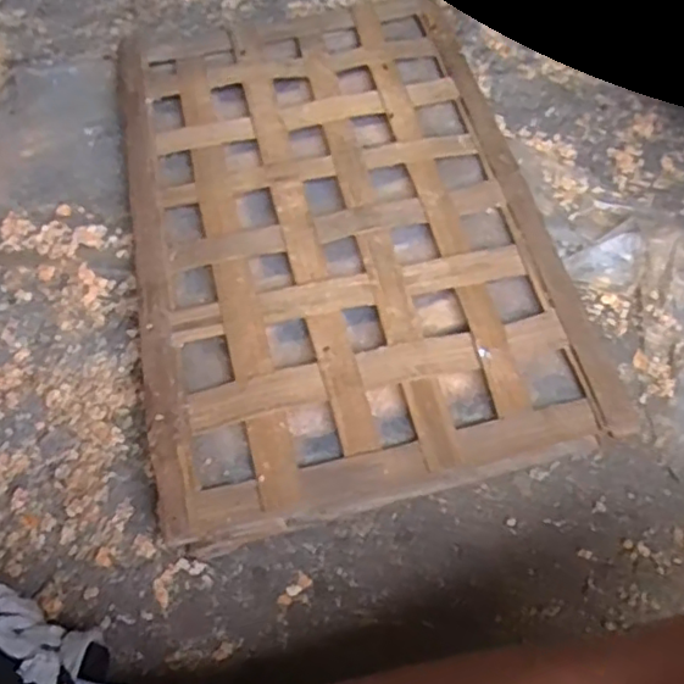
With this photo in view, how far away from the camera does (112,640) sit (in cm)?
47.3

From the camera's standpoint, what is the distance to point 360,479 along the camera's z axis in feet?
1.631

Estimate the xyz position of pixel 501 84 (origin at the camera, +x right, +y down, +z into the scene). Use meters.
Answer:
(0.170, -0.273, 0.773)

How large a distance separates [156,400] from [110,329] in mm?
110

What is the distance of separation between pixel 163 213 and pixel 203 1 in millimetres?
379

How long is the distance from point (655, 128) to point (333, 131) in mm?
316

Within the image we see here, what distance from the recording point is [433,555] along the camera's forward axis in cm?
48.8

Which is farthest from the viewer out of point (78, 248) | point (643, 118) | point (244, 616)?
point (643, 118)

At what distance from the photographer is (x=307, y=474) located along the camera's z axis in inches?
19.62

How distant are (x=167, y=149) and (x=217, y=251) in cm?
14.2

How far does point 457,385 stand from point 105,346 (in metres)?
0.287

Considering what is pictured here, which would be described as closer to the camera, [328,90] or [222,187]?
[222,187]

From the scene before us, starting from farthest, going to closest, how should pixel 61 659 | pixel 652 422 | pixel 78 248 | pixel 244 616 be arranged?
pixel 78 248 → pixel 652 422 → pixel 244 616 → pixel 61 659

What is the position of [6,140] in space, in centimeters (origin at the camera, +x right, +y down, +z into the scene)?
(-33.1, -19.8, 73.0)

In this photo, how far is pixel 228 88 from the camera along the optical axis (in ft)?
2.427

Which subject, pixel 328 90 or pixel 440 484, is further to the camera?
pixel 328 90

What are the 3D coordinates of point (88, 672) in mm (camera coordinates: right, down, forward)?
(-148, 192, 421)

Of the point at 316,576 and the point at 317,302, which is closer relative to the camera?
the point at 316,576

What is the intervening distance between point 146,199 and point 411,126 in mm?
255

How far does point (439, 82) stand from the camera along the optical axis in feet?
2.370

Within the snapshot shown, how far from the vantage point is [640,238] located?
60.5cm

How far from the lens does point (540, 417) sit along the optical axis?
0.523 meters

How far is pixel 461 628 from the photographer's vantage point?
460 millimetres
